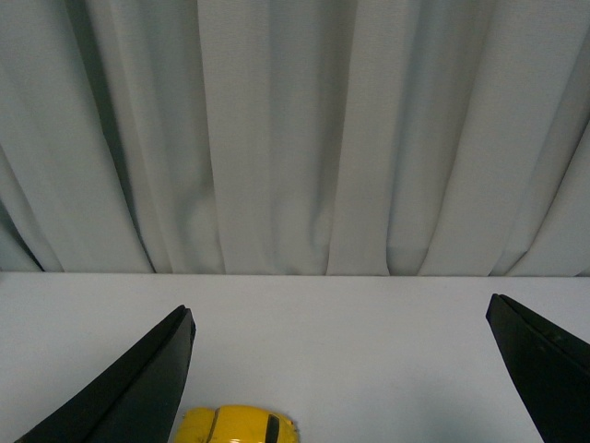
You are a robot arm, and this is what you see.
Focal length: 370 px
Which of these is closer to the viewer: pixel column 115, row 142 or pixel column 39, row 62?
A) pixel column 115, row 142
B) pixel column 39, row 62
B)
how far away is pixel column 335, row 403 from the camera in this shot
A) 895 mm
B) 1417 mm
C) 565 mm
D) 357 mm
D)
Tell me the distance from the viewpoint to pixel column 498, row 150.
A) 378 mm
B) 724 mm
A)
